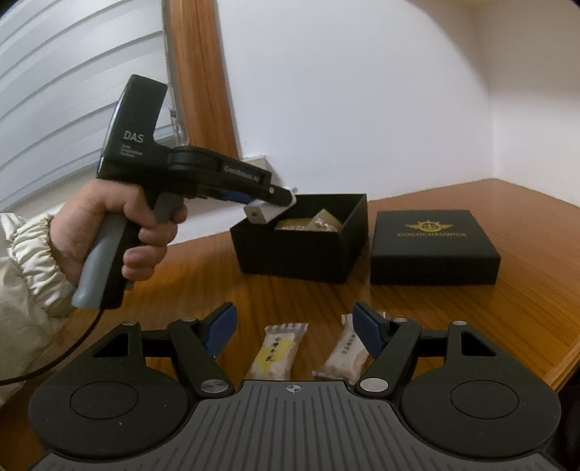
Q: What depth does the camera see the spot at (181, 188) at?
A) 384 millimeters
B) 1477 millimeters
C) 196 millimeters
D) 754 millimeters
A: C) 196 millimeters
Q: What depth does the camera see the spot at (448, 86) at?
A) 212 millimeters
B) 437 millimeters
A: B) 437 millimeters
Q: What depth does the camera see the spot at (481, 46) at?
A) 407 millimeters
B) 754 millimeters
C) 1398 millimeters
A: A) 407 millimeters
